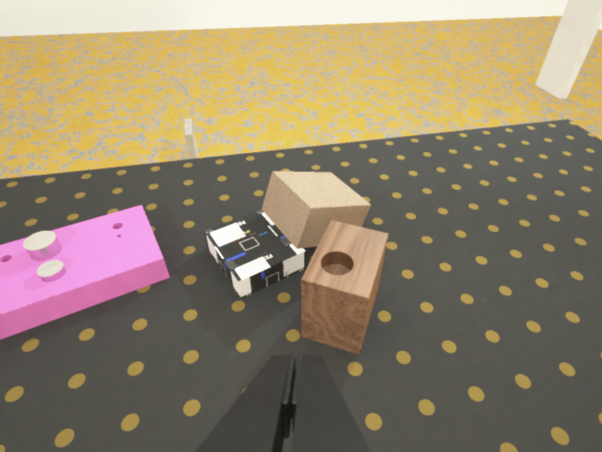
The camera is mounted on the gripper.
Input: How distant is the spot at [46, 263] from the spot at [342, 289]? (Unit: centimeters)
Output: 28.2
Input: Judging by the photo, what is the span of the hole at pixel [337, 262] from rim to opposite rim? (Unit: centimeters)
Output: 2.7
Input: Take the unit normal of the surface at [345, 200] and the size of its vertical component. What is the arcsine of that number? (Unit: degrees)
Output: 70
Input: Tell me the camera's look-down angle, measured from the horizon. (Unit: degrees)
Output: 41
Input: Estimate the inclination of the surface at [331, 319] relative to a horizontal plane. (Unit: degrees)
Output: 90
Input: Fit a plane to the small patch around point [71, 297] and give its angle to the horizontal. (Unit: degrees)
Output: 90
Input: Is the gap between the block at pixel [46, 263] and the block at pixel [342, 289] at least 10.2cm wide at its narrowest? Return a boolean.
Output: True
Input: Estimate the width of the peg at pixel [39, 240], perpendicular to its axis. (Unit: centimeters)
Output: 2.8
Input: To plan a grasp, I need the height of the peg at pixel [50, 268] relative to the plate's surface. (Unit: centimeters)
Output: 0.7
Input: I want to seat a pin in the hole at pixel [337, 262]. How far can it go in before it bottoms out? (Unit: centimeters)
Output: 1.5
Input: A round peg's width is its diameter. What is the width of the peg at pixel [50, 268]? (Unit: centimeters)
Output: 2.1
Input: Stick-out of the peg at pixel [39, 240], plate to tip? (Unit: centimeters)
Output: 1.5
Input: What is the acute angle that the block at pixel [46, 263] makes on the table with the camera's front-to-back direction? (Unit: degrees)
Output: 62
